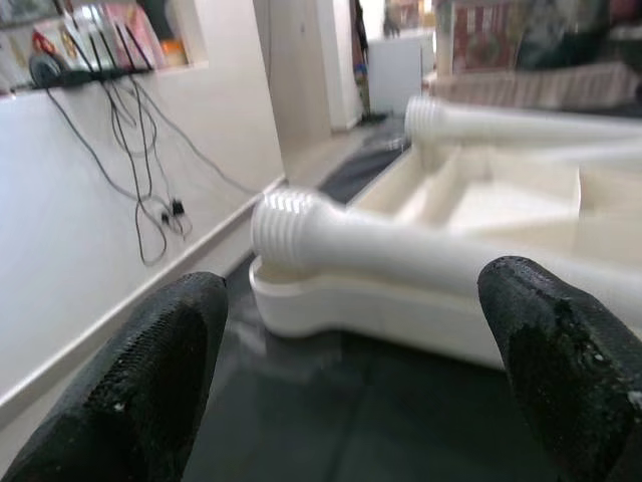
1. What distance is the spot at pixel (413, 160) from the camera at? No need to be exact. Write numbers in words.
Forty centimetres
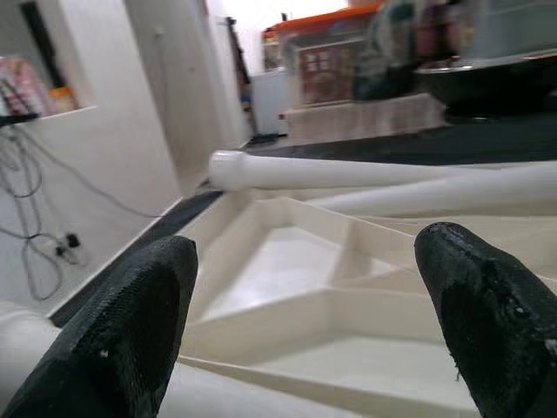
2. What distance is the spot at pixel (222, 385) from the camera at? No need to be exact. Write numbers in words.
Fifteen centimetres
